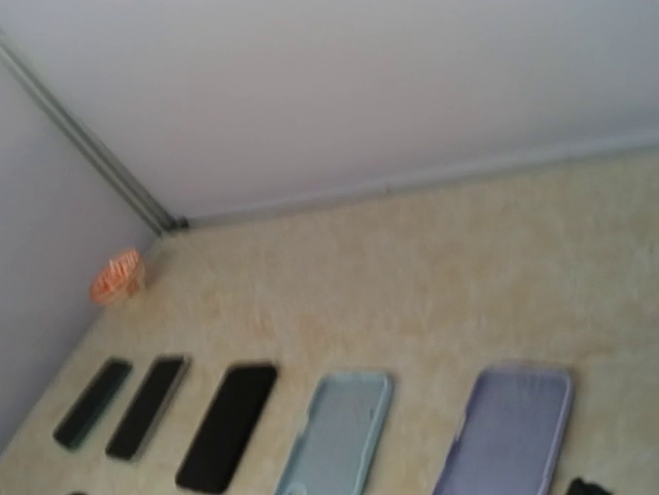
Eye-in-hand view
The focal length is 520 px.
Q: How far does the camera sit from the spot at pixel (381, 112)?
A: about 62 cm
Q: Taking depth into account, what's the distance between the spot at pixel (93, 200) and the spot at pixel (460, 332)?
A: about 78 cm
Q: From the camera, how far is the spot at pixel (409, 255)?
A: about 55 cm
Q: Find the distance between the spot at pixel (397, 429) and the camera.
A: about 40 cm
Q: Ranking the spot at pixel (93, 200) and the spot at pixel (578, 218) by distance from the camera, which comes out farther?
A: the spot at pixel (93, 200)
Q: Is distance camera to the spot at pixel (84, 195) smaller than 40 cm?
A: no
